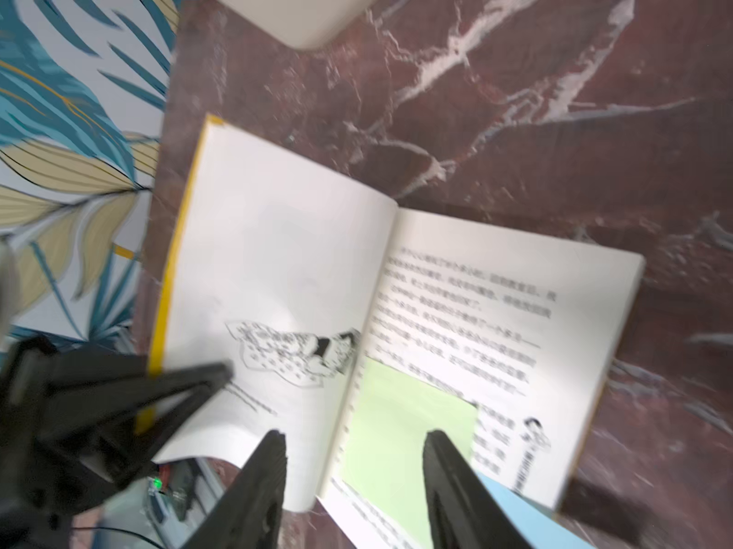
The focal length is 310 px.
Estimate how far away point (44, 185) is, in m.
0.51
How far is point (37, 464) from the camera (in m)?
0.13
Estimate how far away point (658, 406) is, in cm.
13.0
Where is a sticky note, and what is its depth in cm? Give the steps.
Location: (402, 408)
Edges: (377, 506), (428, 384)
Apparent span = √((428 − 377)² + (506 − 384)²) = 132 px
Real span ≈ 8.5 cm
Distance = focal length × real span / apparent span = 310 × 8.5 / 132 = 20.0 cm
